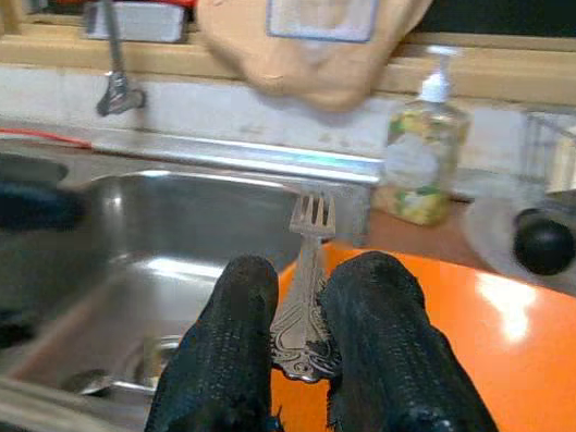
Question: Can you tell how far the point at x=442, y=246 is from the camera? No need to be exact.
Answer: It's roughly 46 centimeters from the lens.

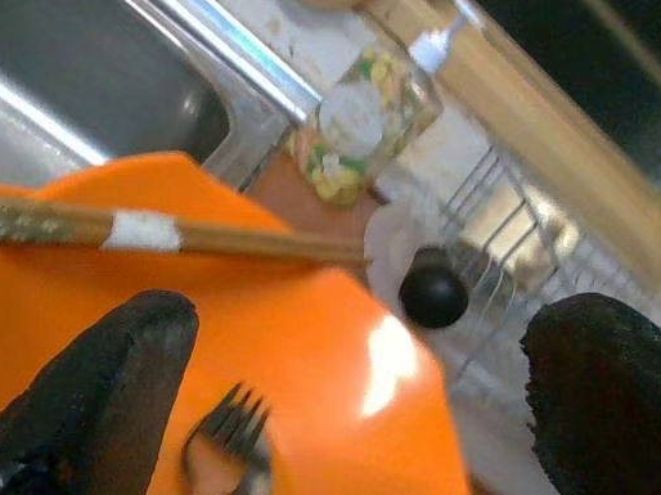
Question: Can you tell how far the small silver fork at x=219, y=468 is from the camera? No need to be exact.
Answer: It's roughly 19 centimeters from the lens.

